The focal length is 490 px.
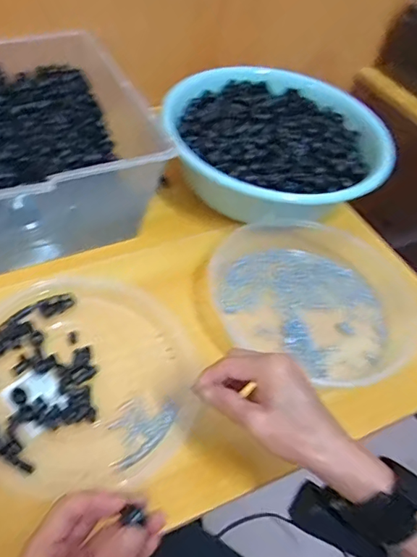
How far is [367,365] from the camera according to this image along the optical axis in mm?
570

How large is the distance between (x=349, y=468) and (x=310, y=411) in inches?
1.70

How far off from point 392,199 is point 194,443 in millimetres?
925

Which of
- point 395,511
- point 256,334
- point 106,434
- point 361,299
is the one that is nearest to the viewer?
point 395,511

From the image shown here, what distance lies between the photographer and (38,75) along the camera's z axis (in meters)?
0.653

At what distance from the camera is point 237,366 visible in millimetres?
404

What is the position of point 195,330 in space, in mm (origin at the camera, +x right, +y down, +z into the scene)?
(-16, 57, 553)

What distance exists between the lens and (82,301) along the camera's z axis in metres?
0.542

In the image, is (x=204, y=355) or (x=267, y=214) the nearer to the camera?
(x=204, y=355)

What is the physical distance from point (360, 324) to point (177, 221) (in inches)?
10.19

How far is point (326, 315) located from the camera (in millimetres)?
598

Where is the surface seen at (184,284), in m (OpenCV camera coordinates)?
(-0.029, 0.007, 0.583)

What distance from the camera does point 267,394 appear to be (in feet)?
1.269

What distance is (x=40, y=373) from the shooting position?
1.571 feet

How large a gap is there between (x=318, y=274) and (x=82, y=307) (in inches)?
11.56

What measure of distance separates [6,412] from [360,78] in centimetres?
88.1

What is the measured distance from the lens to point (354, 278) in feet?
2.095

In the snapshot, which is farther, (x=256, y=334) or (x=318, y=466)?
(x=256, y=334)

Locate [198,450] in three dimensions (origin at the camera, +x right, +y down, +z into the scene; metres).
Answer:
(-0.011, 0.158, 0.465)

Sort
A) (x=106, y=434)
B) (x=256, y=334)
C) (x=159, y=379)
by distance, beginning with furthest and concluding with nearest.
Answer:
(x=256, y=334) > (x=159, y=379) > (x=106, y=434)

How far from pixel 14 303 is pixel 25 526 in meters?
0.228

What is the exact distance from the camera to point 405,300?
0.624 metres

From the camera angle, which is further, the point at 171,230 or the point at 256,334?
the point at 171,230
